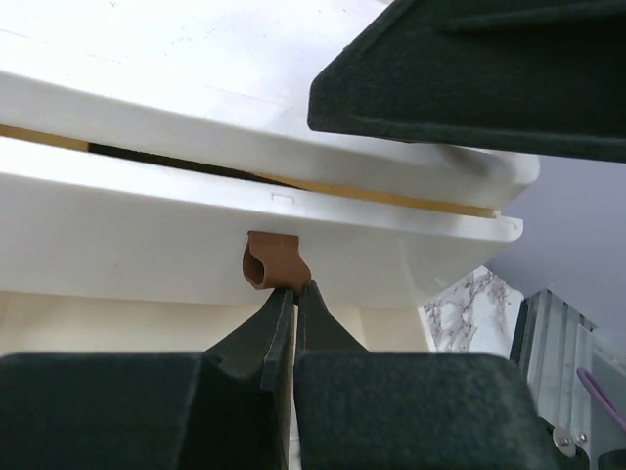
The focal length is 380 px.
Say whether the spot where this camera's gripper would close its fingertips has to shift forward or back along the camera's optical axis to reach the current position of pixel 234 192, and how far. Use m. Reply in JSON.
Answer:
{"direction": "back", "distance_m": 0.019}

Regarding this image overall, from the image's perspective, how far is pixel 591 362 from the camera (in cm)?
51.4

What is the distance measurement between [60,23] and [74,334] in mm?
164

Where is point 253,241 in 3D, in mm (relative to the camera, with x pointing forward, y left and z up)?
(138, 22, -1)

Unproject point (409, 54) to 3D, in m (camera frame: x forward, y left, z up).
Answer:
(0.082, -0.020, 0.040)

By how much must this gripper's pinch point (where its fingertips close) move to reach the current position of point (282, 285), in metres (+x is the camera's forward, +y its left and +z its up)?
(-0.018, 0.005, 0.003)

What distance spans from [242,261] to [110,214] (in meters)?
0.052

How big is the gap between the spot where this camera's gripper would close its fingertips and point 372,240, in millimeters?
37

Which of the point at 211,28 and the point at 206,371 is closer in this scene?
the point at 206,371

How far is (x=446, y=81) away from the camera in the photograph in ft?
0.263

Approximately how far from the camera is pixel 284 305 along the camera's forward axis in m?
0.115

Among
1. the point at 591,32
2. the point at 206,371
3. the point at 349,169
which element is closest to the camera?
the point at 206,371

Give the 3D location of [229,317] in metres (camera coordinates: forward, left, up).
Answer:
(0.263, 0.060, -0.053)

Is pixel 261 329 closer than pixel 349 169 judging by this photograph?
Yes

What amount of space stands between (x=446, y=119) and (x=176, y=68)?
0.110 meters

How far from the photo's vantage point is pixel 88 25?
139mm

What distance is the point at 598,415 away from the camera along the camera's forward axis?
1.522ft

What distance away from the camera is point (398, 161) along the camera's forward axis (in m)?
0.147

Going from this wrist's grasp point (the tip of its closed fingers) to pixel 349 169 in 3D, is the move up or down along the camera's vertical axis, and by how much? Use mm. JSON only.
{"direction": "up", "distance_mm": 45}

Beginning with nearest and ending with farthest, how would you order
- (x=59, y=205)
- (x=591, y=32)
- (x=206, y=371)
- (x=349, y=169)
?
(x=206, y=371), (x=591, y=32), (x=59, y=205), (x=349, y=169)

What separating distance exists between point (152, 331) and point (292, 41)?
0.612ft

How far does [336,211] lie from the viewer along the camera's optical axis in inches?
5.75

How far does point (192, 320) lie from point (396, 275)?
141 millimetres

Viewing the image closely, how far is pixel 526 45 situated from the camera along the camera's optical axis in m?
0.072

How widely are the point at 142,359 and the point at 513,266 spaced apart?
596 mm

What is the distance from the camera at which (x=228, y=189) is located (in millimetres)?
130
